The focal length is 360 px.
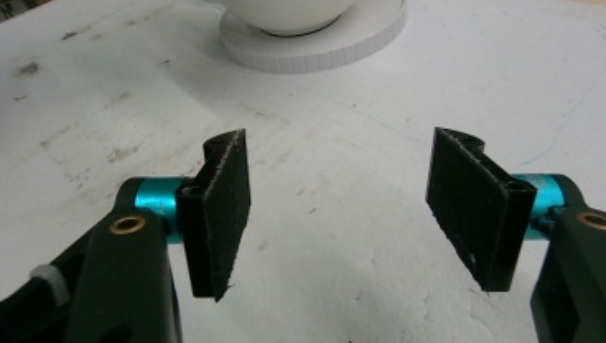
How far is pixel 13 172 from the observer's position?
258 millimetres

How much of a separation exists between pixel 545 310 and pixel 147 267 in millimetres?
79

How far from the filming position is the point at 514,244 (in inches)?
3.10

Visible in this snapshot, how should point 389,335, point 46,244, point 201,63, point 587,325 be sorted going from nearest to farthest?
point 587,325, point 389,335, point 46,244, point 201,63

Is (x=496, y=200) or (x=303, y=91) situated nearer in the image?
(x=496, y=200)

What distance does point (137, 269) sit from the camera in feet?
0.206

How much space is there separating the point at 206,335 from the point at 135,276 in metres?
0.110

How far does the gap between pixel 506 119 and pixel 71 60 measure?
1.307 ft

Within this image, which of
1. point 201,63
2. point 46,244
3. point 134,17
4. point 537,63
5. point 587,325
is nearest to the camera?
point 587,325

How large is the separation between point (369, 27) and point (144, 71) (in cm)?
20.1

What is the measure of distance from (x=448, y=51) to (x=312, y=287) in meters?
0.205

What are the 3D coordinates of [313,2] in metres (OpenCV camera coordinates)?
(0.008, -0.119, 0.254)

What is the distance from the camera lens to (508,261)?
0.080 metres

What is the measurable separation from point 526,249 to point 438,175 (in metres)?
0.084

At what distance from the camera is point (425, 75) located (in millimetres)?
251

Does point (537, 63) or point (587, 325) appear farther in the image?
point (537, 63)

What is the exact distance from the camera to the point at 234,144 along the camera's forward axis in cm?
10.9

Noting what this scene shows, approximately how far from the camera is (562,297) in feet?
0.228

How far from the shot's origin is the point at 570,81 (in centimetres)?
22.3

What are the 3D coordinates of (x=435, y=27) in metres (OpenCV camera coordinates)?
(0.109, -0.118, 0.292)

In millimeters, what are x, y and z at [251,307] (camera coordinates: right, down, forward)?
(-23, 62, 161)

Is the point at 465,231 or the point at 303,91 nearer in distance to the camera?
the point at 465,231

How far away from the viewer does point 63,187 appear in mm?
238
